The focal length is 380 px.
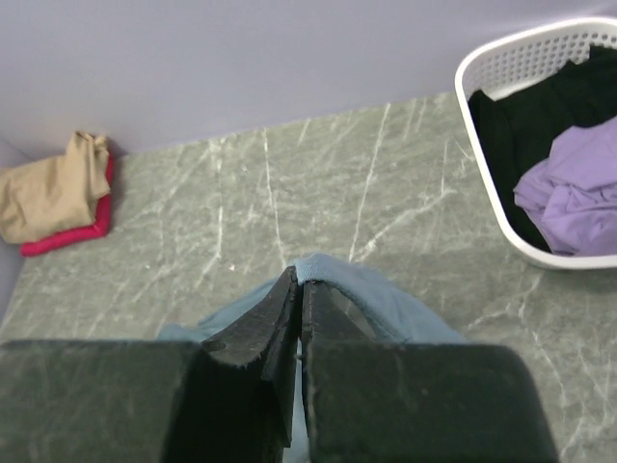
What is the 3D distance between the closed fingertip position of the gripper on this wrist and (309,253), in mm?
451

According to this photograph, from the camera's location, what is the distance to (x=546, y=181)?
0.483 metres

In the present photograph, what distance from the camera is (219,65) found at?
62.7 cm

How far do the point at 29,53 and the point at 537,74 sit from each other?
82.3 cm

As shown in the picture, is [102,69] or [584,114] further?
[102,69]

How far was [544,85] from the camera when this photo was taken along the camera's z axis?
56.3cm

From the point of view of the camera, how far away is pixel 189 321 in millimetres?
615

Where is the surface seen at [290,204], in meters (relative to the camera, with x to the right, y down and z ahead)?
(-0.043, -0.042, 0.649)

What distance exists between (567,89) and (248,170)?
528 mm

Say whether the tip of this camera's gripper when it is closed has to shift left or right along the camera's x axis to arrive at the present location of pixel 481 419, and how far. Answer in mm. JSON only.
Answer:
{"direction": "right", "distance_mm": 18}

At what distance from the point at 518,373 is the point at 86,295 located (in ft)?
2.680

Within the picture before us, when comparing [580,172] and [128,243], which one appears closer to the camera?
[580,172]

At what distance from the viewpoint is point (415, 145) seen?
0.623 m

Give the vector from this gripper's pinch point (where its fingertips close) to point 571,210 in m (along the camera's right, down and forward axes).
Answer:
(0.308, -0.041, 0.295)

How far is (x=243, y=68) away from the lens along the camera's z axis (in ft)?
2.063

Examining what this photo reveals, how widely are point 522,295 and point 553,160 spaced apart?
0.181m

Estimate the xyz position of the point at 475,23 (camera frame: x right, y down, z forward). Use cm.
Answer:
(23.0, -29.6, 54.0)

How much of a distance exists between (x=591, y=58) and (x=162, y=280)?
0.758m

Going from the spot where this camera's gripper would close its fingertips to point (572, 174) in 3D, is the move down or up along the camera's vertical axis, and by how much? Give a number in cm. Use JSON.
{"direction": "up", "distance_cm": 8.7}

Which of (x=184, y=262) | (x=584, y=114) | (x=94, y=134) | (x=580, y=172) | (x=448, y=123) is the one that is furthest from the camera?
(x=94, y=134)

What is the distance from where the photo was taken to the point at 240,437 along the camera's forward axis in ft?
0.176

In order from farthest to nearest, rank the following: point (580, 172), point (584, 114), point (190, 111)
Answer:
1. point (190, 111)
2. point (584, 114)
3. point (580, 172)

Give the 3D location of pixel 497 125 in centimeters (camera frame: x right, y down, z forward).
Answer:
(26.4, -15.1, 54.6)

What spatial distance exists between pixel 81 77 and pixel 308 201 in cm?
46.0

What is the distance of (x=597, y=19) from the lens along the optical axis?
51.7 centimetres

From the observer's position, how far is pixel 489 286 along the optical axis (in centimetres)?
49.7

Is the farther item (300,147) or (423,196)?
(300,147)
